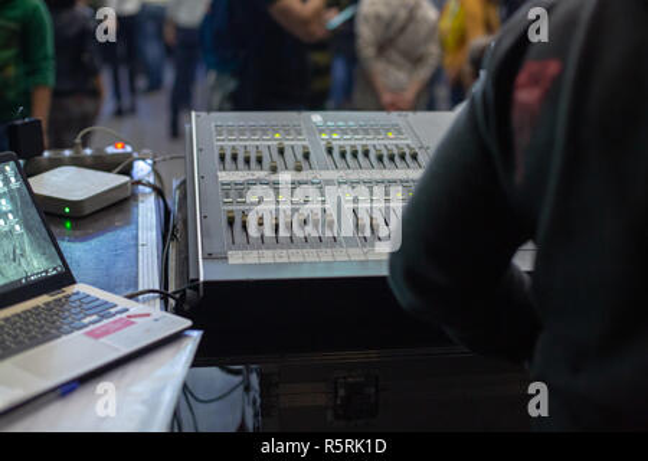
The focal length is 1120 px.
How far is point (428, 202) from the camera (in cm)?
173.8
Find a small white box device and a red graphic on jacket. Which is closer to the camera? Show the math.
Small white box device: pixel (78, 190), depth ≈ 257.6 cm
Red graphic on jacket: pixel (530, 104), depth ≈ 158.4 cm
Compare the depths: 158.4 < 257.6
Answer: red graphic on jacket
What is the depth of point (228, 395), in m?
3.600
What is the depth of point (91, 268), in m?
2.313
